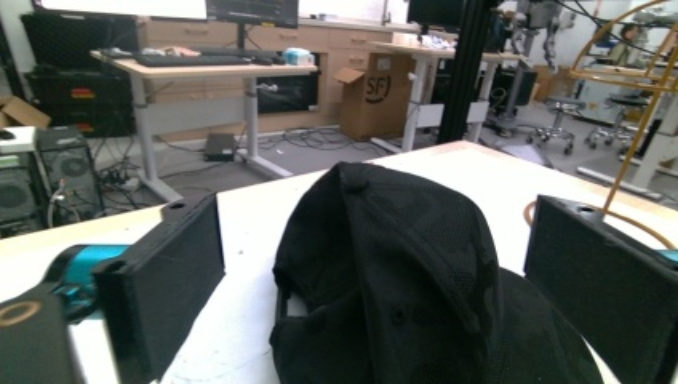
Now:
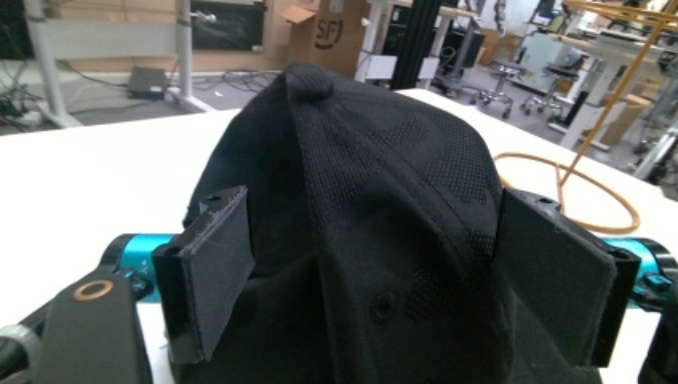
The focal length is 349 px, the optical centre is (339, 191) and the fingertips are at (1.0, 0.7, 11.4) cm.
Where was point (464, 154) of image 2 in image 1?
[455, 219]
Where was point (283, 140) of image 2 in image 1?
[339, 210]
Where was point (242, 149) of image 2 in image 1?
[310, 215]
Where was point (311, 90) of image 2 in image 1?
[354, 186]
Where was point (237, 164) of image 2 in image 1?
[307, 226]
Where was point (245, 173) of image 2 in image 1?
[313, 233]
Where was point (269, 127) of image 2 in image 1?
[329, 200]
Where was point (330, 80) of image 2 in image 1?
[366, 178]
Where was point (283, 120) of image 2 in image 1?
[339, 200]
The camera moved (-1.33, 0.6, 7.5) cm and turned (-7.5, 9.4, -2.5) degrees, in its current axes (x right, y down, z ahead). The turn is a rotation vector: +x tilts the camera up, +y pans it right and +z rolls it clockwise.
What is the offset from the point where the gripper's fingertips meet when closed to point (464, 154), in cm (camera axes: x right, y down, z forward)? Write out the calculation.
Same point in image 1: (455, 219)
Lens distortion: small
Corrected for the turn = (455, 219) rotated by (7.5, -9.4, 2.5) degrees = (394, 177)
Shift in x = 394 - 464 = -70 px
Pixels from centre = 394 - 339 = 55 px
Depth = (focal length * move right - pixels from centre * move ahead) / shift = (349 * (-1.33) - 55 * 7.5) / (-70) = (-464.17 - 412.5) / (-70) = -876.67 / (-70) = 12.5 cm
Right of the camera = (x - centre x) * depth / focal length = (464 - 339) * 12.5 / 349 = 4.5 cm
Down from the camera = (y - centre y) * depth / focal length = (154 - 191) * 12.5 / 349 = -1.3 cm
From the fingertips = (right, down, depth) - fingertips = (4.5, -1.3, 12.5) - (1.0, 0.7, 11.4) = (3.5, -2.0, 1.1) cm
Between the fingers? no
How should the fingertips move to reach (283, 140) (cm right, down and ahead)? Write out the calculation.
Same point in image 1: (339, 210)
Lens distortion: small
Corrected for the turn = (339, 210) rotated by (7.5, -9.4, 2.5) degrees = (281, 163)
Shift in y = 163 - 140 = 23 px
Pixels from centre = 163 - 191 = -28 px
Depth = (focal length * move down - pixels from centre * move ahead) / shift = (349 * 0.6 - (-28) * 7.5) / 23 = (209.4 - (-210)) / 23 = 419.4 / 23 = 18.2 cm
Right of the camera = (x - centre x) * depth / focal length = (283 - 339) * 18.2 / 349 = -2.9 cm
Down from the camera = (y - centre y) * depth / focal length = (140 - 191) * 18.2 / 349 = -2.7 cm
From the fingertips = (right, down, depth) - fingertips = (-2.9, -2.7, 18.2) - (1.0, 0.7, 11.4) = (-3.9, -3.4, 6.8) cm
Between the fingers? no
